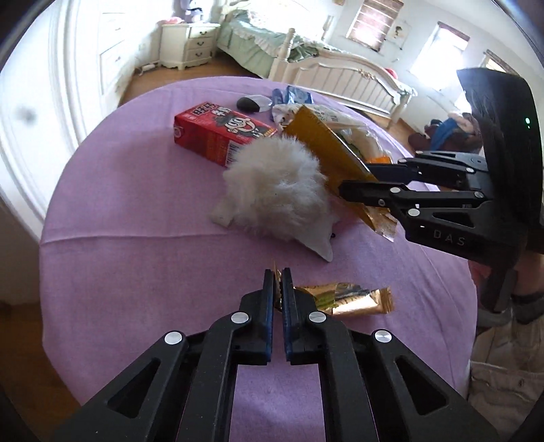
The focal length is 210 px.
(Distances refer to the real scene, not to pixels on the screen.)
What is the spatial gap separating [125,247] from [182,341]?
9.5 cm

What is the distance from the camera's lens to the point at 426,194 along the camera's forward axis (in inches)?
4.33

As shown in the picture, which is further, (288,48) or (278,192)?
(288,48)

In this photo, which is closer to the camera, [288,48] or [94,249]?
[94,249]

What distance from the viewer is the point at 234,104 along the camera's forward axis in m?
0.26

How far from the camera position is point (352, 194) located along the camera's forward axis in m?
0.16

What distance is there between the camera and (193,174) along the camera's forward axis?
0.559 ft

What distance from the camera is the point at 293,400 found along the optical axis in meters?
0.10

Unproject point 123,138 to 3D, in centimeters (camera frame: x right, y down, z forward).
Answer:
(-16.0, -9.5, 16.9)

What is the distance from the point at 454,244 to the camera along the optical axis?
0.283 ft

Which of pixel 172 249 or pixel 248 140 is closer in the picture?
pixel 172 249

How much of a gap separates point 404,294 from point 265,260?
0.463ft

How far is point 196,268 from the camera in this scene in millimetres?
131

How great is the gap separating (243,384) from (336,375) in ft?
0.28

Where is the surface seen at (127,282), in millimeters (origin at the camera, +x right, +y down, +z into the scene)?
(-94, 36, 109)

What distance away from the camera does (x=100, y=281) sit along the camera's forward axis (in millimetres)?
102

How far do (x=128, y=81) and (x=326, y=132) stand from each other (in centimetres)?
220.3

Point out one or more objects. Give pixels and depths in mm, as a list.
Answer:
- purple cloth [136, 211]: 136 mm
- crumpled gold foil wrapper [354, 301]: 132 mm
- yellow packet [320, 143]: 161 mm
